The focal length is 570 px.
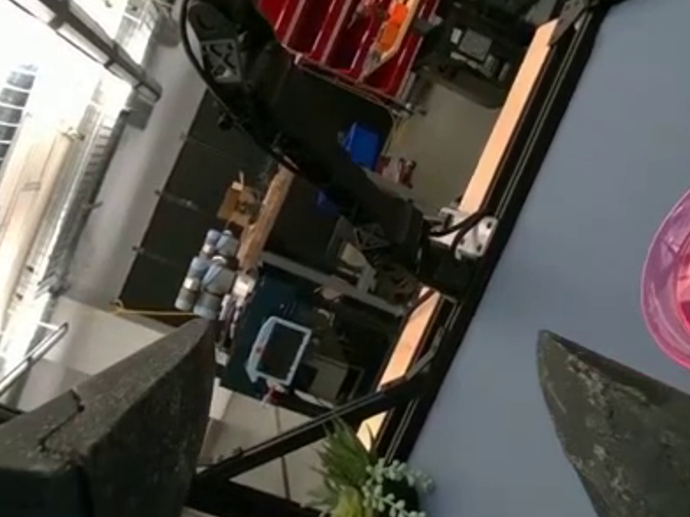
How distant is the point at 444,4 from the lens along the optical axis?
3008 mm

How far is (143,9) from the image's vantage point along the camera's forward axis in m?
3.928

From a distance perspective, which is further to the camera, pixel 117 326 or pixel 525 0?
pixel 117 326

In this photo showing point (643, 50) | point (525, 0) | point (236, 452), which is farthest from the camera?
point (525, 0)

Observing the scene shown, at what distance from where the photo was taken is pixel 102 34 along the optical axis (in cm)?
352.5

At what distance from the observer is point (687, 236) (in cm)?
43.6

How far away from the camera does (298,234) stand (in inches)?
127.41

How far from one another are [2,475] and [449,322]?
688mm

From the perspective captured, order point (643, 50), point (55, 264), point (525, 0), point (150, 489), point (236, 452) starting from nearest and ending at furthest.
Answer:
point (150, 489) → point (643, 50) → point (236, 452) → point (525, 0) → point (55, 264)

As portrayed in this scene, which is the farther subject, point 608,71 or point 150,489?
point 608,71

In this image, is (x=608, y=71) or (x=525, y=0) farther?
(x=525, y=0)

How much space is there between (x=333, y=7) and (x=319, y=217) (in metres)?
1.883

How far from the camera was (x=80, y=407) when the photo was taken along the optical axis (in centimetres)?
7.0

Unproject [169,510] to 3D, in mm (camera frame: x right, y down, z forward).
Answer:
(-26, 38, 84)

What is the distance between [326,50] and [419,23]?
136.5cm

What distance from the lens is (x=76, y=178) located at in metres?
4.054

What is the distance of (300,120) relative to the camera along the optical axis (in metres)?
0.520

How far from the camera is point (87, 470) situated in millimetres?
60

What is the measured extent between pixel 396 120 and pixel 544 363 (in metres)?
4.492

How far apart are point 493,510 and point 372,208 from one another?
0.313m

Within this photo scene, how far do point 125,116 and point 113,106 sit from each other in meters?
0.180

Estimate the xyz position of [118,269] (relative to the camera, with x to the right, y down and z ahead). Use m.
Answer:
(-1.776, 0.089, 4.386)

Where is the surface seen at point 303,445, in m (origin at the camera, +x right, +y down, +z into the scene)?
(-0.051, 0.224, 0.689)
